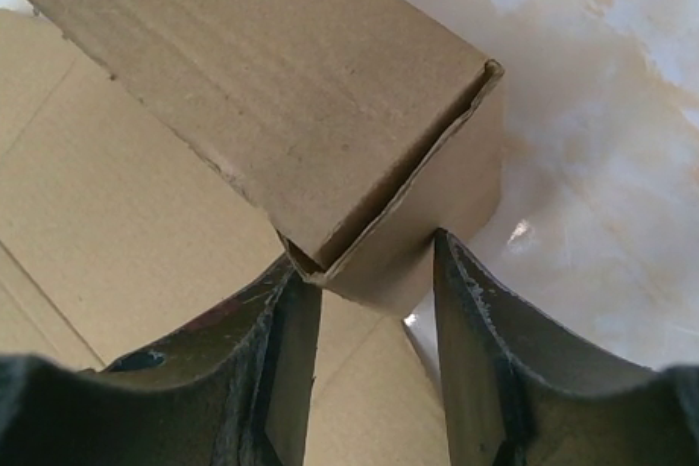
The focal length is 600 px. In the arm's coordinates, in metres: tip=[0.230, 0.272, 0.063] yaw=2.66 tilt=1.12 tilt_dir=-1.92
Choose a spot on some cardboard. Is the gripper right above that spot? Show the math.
Cardboard: pixel (313, 87)
Where the gripper would land: (378, 248)
Gap right in the picture ≈ 0.000 m
Gap up in the picture ≈ 0.026 m
Picture right, in the arm's axes = (cos(yaw), sin(yaw)) = (cos(2.66), sin(2.66)) = (-0.886, 0.463)
Picture up, in the arm's axes = (-sin(yaw), cos(yaw)) = (-0.463, -0.886)
Move = gap right × picture right + gap up × picture up = 0.000 × (-0.886, 0.463) + 0.026 × (-0.463, -0.886) = (-0.012, -0.023) m
Target = tip + move = (0.230, 0.272) + (-0.012, -0.023) = (0.218, 0.249) m
Length of the move = √((-0.012)² + (-0.023)²) = 0.026 m
Lined up (within 0.02 m)? 0.026 ≥ 0.02, so no
